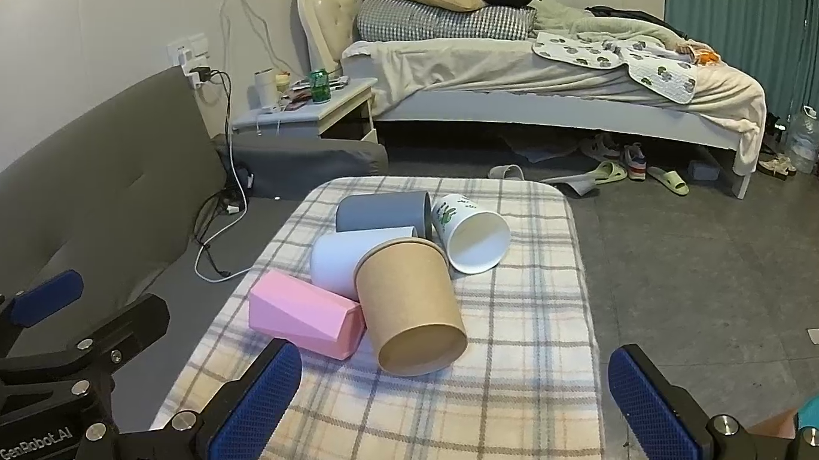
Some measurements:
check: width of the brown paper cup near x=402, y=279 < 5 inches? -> Yes.
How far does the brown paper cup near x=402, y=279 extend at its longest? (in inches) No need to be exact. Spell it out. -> Four inches.
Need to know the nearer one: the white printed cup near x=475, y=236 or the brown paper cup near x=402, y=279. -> The brown paper cup.
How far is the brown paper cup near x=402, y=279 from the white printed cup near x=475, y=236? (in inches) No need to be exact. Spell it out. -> Five inches.
